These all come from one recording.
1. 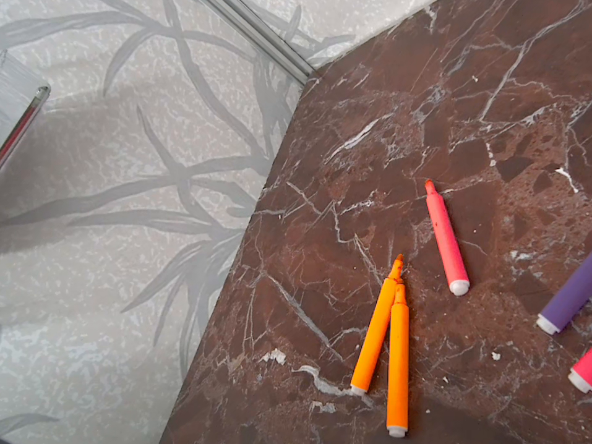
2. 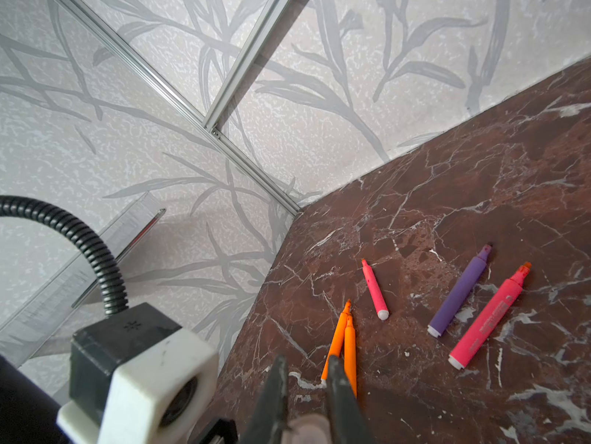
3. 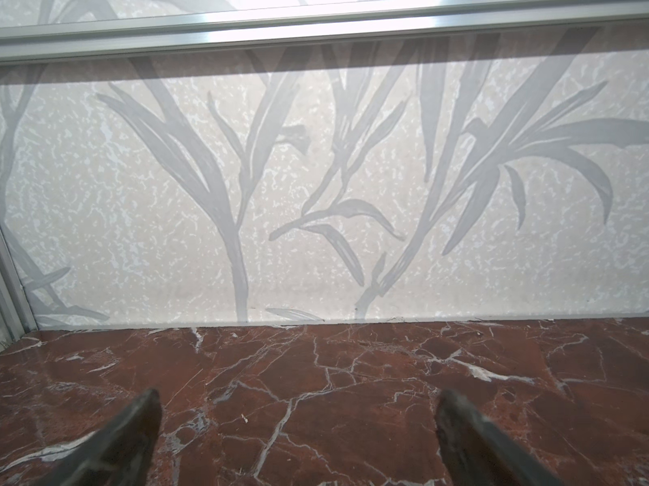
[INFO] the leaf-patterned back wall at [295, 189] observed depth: 41.6 centimetres
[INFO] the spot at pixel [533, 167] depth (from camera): 43.6 centimetres
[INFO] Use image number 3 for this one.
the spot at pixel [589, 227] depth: 46.8 centimetres
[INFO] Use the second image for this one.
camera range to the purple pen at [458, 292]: 27.6 centimetres
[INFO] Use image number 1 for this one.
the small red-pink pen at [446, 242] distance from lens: 33.9 centimetres
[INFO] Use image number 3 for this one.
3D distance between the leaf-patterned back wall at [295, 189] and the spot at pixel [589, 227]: 45.4 centimetres
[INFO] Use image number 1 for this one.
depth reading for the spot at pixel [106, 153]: 66.7 centimetres
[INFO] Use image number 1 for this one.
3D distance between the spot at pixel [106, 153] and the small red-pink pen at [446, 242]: 53.7 centimetres
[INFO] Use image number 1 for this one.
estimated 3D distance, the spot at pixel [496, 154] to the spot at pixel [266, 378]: 33.0 centimetres
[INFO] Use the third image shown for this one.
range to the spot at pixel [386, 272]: 46.5 centimetres
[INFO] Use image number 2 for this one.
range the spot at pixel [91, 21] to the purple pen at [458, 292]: 100.6 centimetres
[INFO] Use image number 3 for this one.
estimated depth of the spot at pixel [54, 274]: 41.8 centimetres
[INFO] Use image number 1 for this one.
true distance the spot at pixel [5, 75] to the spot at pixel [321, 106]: 41.3 centimetres
